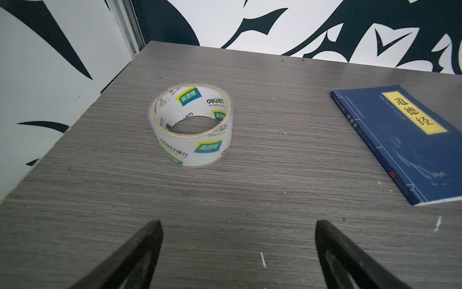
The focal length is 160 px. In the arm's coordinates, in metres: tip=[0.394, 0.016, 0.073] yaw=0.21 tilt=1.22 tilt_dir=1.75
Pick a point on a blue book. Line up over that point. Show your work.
Blue book: pixel (414, 142)
Going straight down, the gripper lands at: (230, 253)
Error right in the picture ~ 0.244 m
Error up in the picture ~ 0.112 m
Picture right, in the arm's axes = (cos(yaw), sin(yaw)) = (cos(0.21), sin(0.21)) = (0.978, 0.208)
Picture up, in the arm's axes = (-sin(yaw), cos(yaw)) = (-0.208, 0.978)
Move = error right * picture right + error up * picture up = 0.244 * (0.978, 0.208) + 0.112 * (-0.208, 0.978) = (0.215, 0.160) m
Goal = tip + move = (0.394, 0.016) + (0.215, 0.160) = (0.609, 0.176) m
Length of the move = sqrt(0.215**2 + 0.160**2) = 0.268 m
Lined up before moving (within 0.02 m)? 0.268 >= 0.02, so no
